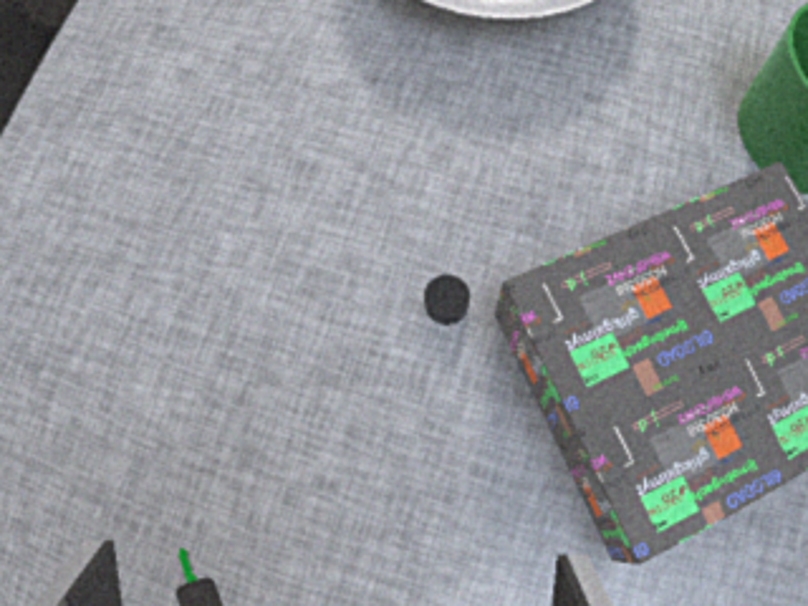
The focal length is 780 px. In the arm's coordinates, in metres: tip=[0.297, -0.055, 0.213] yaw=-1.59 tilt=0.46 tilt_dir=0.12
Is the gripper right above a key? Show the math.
Key: at (198, 594)
Where the gripper would land: (400, 554)
Error right in the image: about -0.107 m
Error up in the image: about -0.026 m
Image right, in the arm's axes = (cos(yaw), sin(yaw)) = (cos(-1.59), sin(-1.59)) = (-0.019, -1.000)
Image up, in the arm's axes = (-sin(yaw), cos(yaw)) = (1.000, -0.019)
Move = error right * image right + error up * image up = -0.107 * (-0.019, -1.000) + (-0.026) * (1.000, -0.019) = (-0.024, 0.107) m
New position = tip + move = (0.297, -0.055) + (-0.024, 0.107) = (0.273, 0.052) m
Distance to move = sqrt((-0.024)^2 + 0.107^2) = 0.110 m
Lined up (within 0.02 m)? 0.110 >= 0.02, so no
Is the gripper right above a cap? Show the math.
Cap: at (445, 299)
Where the gripper would land: (400, 554)
Error right in the image: about 0.022 m
Error up in the image: about 0.132 m
Image right, in the arm's axes = (cos(yaw), sin(yaw)) = (cos(-1.59), sin(-1.59)) = (-0.019, -1.000)
Image up, in the arm's axes = (-sin(yaw), cos(yaw)) = (1.000, -0.019)
Move = error right * image right + error up * image up = 0.022 * (-0.019, -1.000) + 0.132 * (1.000, -0.019) = (0.132, -0.025) m
New position = tip + move = (0.297, -0.055) + (0.132, -0.025) = (0.429, -0.080) m
Distance to move = sqrt(0.132^2 + (-0.025)^2) = 0.134 m
Lined up (within 0.02 m)? 0.134 >= 0.02, so no
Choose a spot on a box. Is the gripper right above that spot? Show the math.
Box: at (698, 359)
Where the gripper would land: (400, 554)
Error right in the image: about 0.142 m
Error up in the image: about 0.090 m
Image right, in the arm's axes = (cos(yaw), sin(yaw)) = (cos(-1.59), sin(-1.59)) = (-0.019, -1.000)
Image up, in the arm's axes = (-sin(yaw), cos(yaw)) = (1.000, -0.019)
Move = error right * image right + error up * image up = 0.142 * (-0.019, -1.000) + 0.090 * (1.000, -0.019) = (0.087, -0.144) m
New position = tip + move = (0.297, -0.055) + (0.087, -0.144) = (0.384, -0.199) m
Distance to move = sqrt(0.087^2 + (-0.144)^2) = 0.168 m
Lined up (within 0.02 m)? 0.168 >= 0.02, so no
